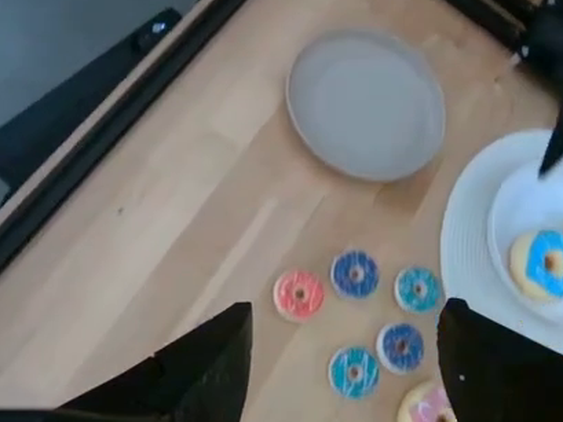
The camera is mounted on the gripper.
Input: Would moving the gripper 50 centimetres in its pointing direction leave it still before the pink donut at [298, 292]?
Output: No
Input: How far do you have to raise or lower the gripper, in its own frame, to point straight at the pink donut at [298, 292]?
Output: Shift 13.3 centimetres down.
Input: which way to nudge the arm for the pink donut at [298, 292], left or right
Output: Pretty sure it's left.
